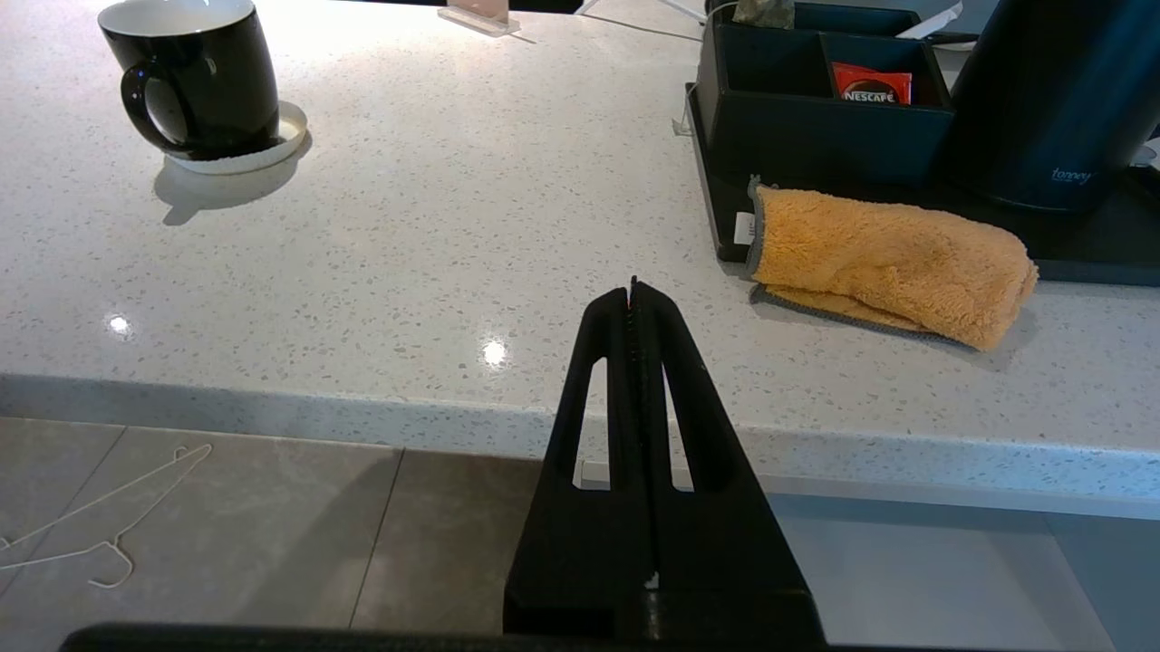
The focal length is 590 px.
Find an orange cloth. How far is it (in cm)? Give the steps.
Position in the image: (888, 263)
Endpoints: (756, 230), (1028, 297)
Size in the image = sqrt((1028 - 756)^2 + (297 - 230)^2) = 280 px
Physical size ≈ 15.5 cm
Depth = focal length * physical size / size in the image = 590 * 15.5 / 280 = 32.7 cm
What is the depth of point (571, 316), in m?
0.316
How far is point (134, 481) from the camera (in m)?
1.161
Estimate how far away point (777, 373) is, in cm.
29.4
